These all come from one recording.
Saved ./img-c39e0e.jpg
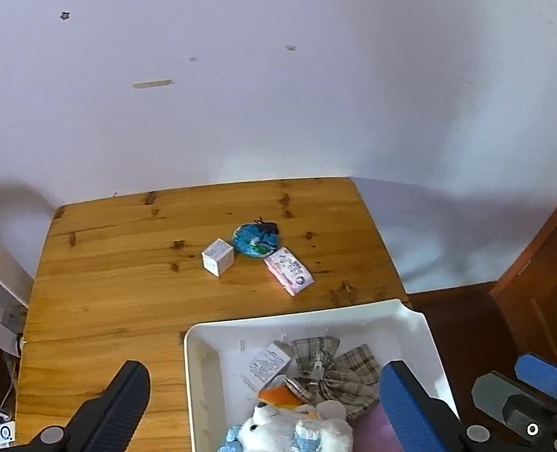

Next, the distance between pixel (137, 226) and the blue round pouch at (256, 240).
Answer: 227 millimeters
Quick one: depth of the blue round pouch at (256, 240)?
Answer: 538 millimeters
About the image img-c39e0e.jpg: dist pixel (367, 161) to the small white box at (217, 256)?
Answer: 384 millimeters
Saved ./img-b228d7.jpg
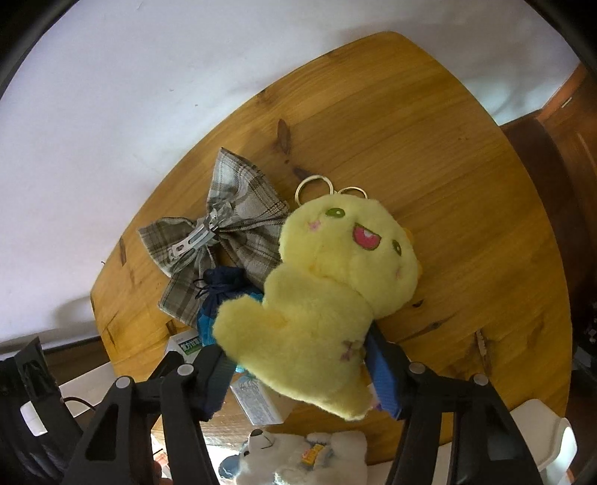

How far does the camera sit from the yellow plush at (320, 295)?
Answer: 96 millimeters
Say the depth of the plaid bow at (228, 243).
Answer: 185 millimeters
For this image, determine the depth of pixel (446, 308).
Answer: 138 millimeters
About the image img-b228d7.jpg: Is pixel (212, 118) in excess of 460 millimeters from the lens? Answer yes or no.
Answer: no
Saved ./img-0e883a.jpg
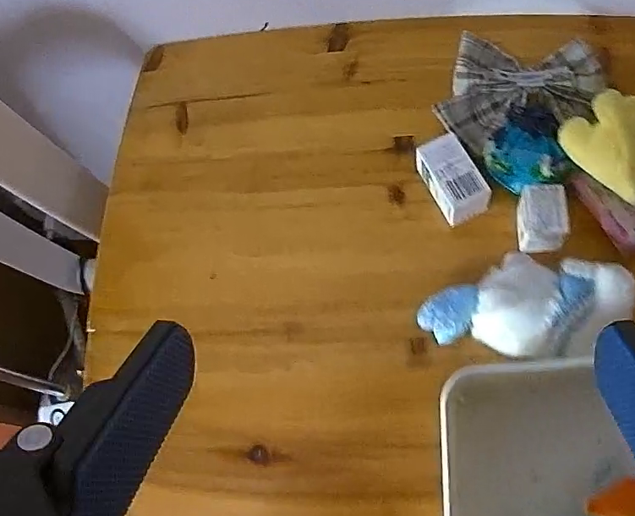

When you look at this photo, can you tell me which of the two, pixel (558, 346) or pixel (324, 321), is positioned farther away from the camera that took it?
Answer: pixel (324, 321)
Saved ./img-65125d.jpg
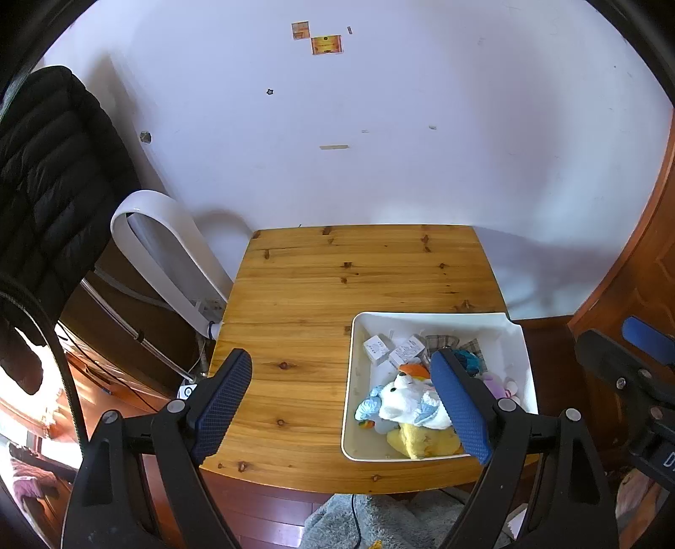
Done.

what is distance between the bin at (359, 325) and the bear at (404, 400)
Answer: 157 millimeters
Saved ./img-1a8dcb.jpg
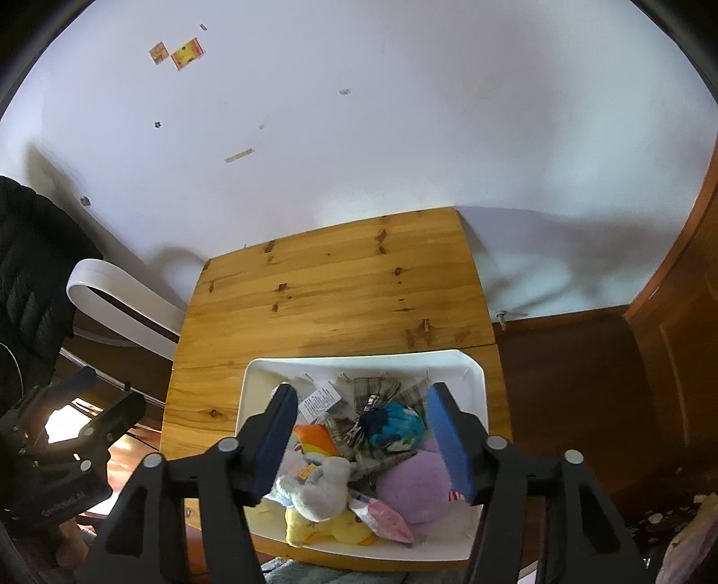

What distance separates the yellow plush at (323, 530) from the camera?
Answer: 224 millimeters
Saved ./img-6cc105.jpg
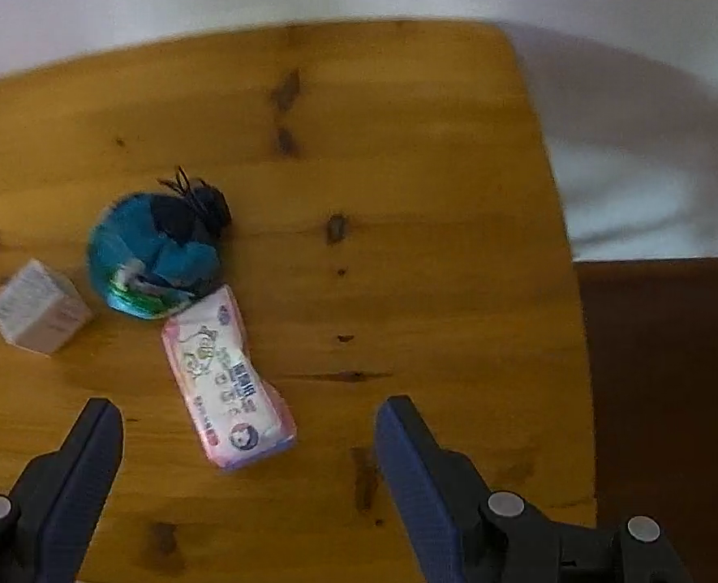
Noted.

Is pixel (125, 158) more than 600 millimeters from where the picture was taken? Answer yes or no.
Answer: no
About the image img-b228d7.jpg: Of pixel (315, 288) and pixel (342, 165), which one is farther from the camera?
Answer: pixel (342, 165)
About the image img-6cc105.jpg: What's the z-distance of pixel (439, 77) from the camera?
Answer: 287 millimeters
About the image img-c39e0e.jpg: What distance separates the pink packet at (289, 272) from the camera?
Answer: 505 millimeters
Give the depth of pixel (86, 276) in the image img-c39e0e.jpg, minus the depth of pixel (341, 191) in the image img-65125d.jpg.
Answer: -95 millimeters
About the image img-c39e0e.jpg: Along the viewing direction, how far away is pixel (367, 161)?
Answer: 689 millimeters
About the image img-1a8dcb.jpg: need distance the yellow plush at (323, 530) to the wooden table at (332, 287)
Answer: 389 millimeters
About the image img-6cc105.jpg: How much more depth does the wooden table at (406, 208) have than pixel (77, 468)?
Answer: 189 millimeters
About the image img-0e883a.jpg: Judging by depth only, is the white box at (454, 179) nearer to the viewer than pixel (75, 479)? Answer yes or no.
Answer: no
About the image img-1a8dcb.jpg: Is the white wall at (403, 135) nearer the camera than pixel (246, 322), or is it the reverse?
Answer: the white wall at (403, 135)
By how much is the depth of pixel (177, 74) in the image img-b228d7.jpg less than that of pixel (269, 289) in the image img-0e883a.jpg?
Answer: 283 millimeters
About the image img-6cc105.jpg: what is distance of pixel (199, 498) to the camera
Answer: 245 millimeters
